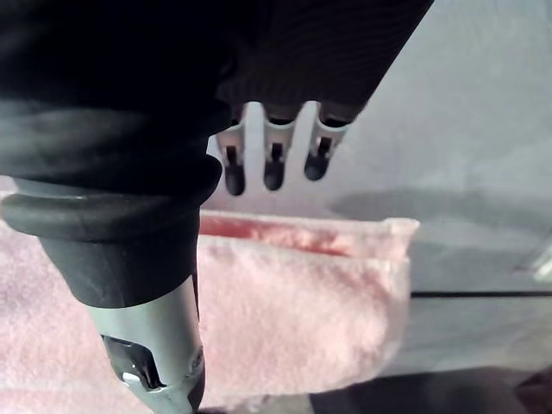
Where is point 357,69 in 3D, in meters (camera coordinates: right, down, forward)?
(0.024, -0.039, 0.070)

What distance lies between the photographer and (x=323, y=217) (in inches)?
8.88

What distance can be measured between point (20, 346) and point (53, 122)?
23.9 cm

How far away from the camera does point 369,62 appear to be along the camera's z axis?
6.9 centimetres

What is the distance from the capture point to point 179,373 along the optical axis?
8.3cm

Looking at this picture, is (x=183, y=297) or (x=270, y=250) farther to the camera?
(x=270, y=250)

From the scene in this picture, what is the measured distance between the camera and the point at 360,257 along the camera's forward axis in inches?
9.14

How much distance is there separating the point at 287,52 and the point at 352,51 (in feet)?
0.05

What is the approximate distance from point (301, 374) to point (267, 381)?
2.9 centimetres

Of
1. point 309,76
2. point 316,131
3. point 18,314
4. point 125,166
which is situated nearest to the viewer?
point 125,166

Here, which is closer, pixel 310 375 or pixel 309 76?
pixel 309 76

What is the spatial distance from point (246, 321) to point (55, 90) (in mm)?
203

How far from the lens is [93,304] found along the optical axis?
0.209 feet

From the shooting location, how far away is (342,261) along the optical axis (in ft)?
0.75

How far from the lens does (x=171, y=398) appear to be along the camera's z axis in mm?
86

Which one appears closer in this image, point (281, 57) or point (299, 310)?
point (281, 57)

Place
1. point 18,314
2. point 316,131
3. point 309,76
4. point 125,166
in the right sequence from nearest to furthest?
point 125,166
point 309,76
point 316,131
point 18,314

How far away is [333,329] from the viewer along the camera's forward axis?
8.76 inches

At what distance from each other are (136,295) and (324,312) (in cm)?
18.9

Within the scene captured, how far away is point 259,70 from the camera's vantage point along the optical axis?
0.07 meters

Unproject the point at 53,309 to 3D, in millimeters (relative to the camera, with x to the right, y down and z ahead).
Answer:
(-157, 69, 192)

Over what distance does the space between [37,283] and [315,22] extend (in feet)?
0.78

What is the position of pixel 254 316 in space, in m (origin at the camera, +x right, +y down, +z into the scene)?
(-0.010, 0.084, 0.215)
